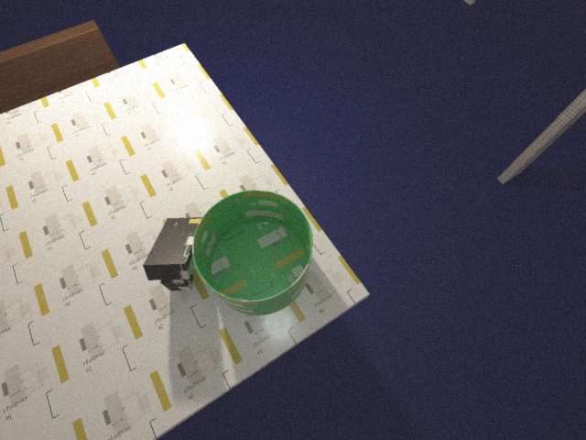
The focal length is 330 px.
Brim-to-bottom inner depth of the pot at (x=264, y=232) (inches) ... 5.8
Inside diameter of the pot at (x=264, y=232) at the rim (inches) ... 9.3
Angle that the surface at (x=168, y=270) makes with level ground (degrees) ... 60
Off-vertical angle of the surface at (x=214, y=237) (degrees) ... 1
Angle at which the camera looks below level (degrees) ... 64
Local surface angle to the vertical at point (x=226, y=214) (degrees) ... 1
